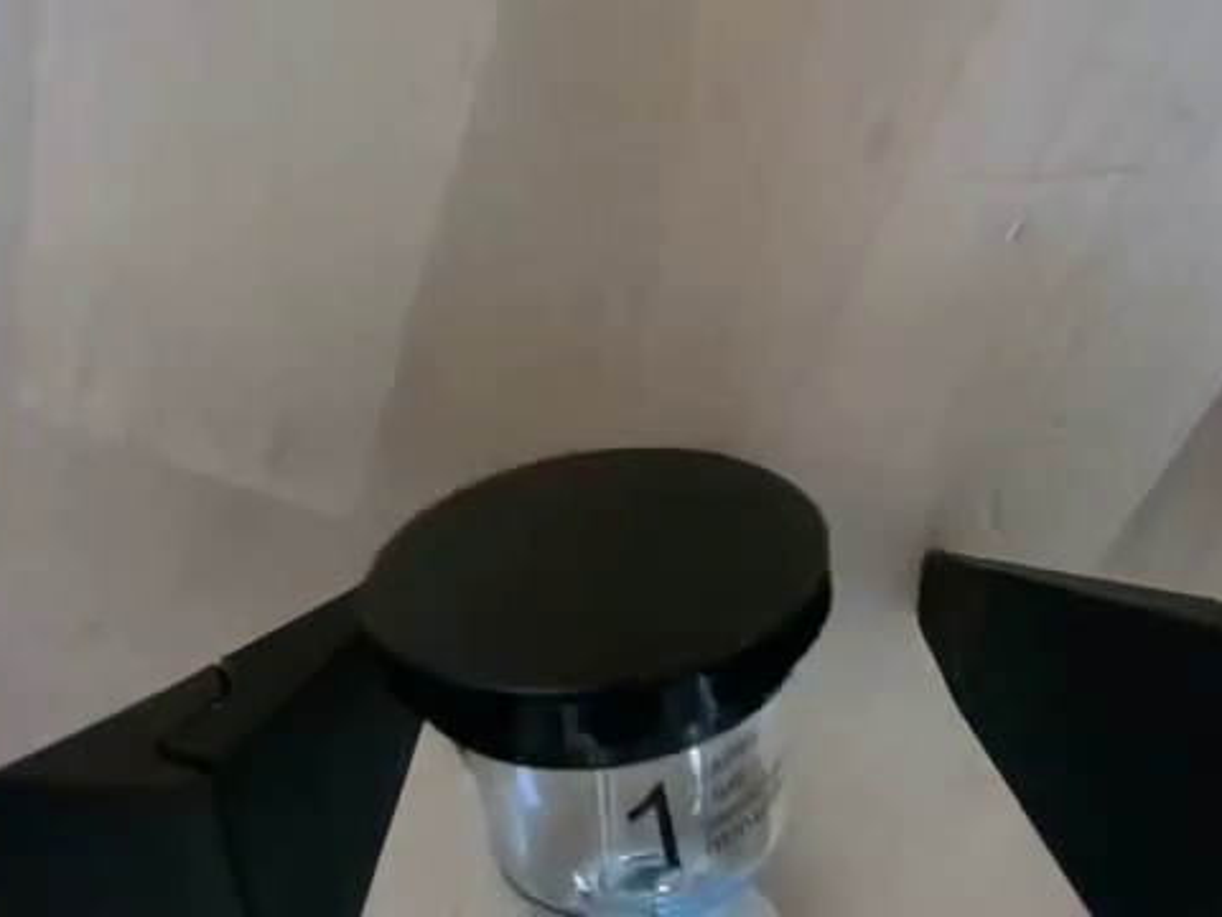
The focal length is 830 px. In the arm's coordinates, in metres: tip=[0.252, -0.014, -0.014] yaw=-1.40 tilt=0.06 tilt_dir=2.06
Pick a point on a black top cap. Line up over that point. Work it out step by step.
Black top cap: pixel (599, 594)
Spot straight below the gripper: (694, 597)
Error right in the image: about -0.011 m
Error up in the image: about 0.015 m
Image right, in the arm's axes = (cos(yaw), sin(yaw)) = (cos(-1.40), sin(-1.40)) = (0.170, -0.985)
Image up, in the arm's axes = (-sin(yaw), cos(yaw)) = (0.985, 0.170)
Move = error right * image right + error up * image up = -0.011 * (0.170, -0.985) + 0.015 * (0.985, 0.170) = (0.013, 0.013) m
Goal = tip + move = (0.252, -0.014) + (0.013, 0.013) = (0.265, -0.001) m
Distance to move = sqrt(0.013^2 + 0.013^2) = 0.018 m
Lined up before moving (within 0.02 m)? 0.018 < 0.02, so yes
